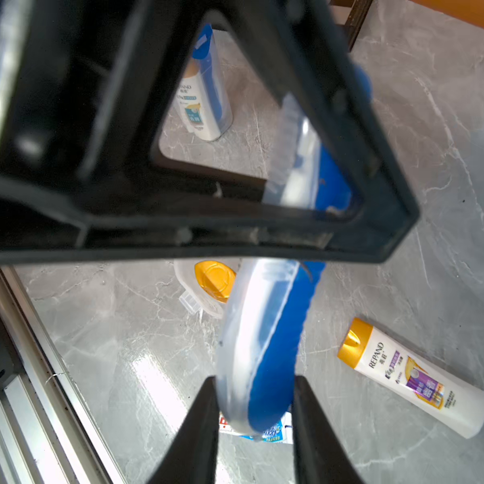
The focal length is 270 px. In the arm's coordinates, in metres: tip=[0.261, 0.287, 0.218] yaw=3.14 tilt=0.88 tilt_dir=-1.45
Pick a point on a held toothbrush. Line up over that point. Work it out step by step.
Held toothbrush: at (266, 335)
Spot straight below the gripper: (257, 390)
Offset right in the image ~ 0.007 m
Offset up in the image ~ 0.014 m
Image right, in the arm's axes = (cos(yaw), sin(yaw)) = (cos(3.14), sin(3.14)) = (-1.000, 0.002)
Image up, in the arm's axes = (-sin(yaw), cos(yaw)) = (-0.002, -1.000)
Move = offset right * image right + offset up * image up = 0.007 * (-1.000, 0.002) + 0.014 * (-0.002, -1.000) = (-0.007, -0.014) m
New position = tip + move = (0.261, 0.287) + (-0.007, -0.014) = (0.254, 0.273) m
Length of the move = sqrt((-0.007)**2 + (-0.014)**2) = 0.016 m
Lined up before the move (within 0.02 m)? 0.016 < 0.02, so yes
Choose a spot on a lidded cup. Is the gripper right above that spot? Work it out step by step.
Lidded cup: at (207, 96)
Spot straight below the gripper: (257, 390)
Offset right in the image ~ -0.081 m
Offset up in the image ~ 0.290 m
Image right, in the arm's axes = (cos(yaw), sin(yaw)) = (cos(3.14), sin(3.14)) = (-1.000, 0.002)
Image up, in the arm's axes = (-sin(yaw), cos(yaw)) = (-0.002, -1.000)
Move = offset right * image right + offset up * image up = -0.081 * (-1.000, 0.002) + 0.290 * (-0.002, -1.000) = (0.080, -0.290) m
New position = tip + move = (0.261, 0.287) + (0.080, -0.290) = (0.341, -0.003) m
Length of the move = sqrt(0.080**2 + (-0.290)**2) = 0.301 m
Lined up (within 0.02 m)? 0.301 >= 0.02, so no
